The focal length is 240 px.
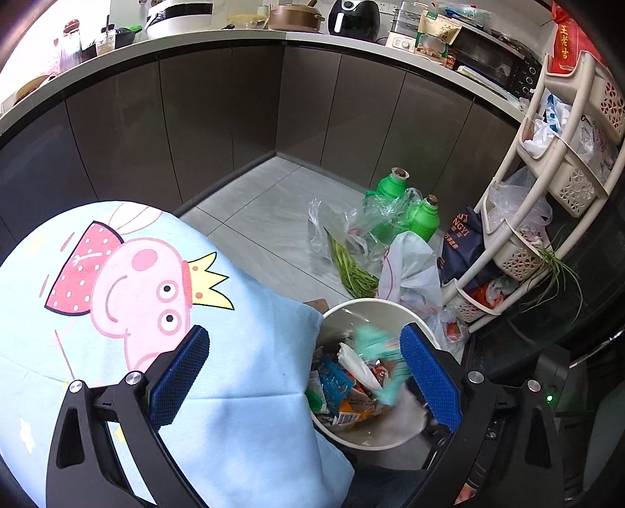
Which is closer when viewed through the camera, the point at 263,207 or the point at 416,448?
the point at 416,448

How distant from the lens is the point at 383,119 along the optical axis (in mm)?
899

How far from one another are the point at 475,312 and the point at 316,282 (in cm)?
60.2

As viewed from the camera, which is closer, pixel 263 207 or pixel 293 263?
pixel 293 263

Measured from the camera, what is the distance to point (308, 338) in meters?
0.214

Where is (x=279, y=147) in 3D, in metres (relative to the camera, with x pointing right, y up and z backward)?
(-0.170, 0.701, -1.329)

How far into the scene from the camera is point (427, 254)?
2.284ft

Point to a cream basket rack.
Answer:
(547, 187)

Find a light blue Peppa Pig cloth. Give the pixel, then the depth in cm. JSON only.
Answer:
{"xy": [136, 296], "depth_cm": 16.9}

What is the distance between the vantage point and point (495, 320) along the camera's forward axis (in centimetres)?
67.1

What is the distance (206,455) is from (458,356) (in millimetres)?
922

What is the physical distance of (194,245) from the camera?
0.691 ft

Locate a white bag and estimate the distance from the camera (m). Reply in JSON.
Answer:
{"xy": [410, 266], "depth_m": 0.739}

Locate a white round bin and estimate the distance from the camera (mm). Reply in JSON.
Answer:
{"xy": [390, 306], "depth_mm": 308}

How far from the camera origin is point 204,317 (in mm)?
169

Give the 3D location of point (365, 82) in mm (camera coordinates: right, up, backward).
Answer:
(255, 794, -816)

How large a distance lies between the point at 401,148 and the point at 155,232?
3.489ft

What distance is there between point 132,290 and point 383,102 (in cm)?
110.2

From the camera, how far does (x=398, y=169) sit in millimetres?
807

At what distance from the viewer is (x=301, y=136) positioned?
1197 millimetres

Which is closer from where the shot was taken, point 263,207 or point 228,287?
point 228,287
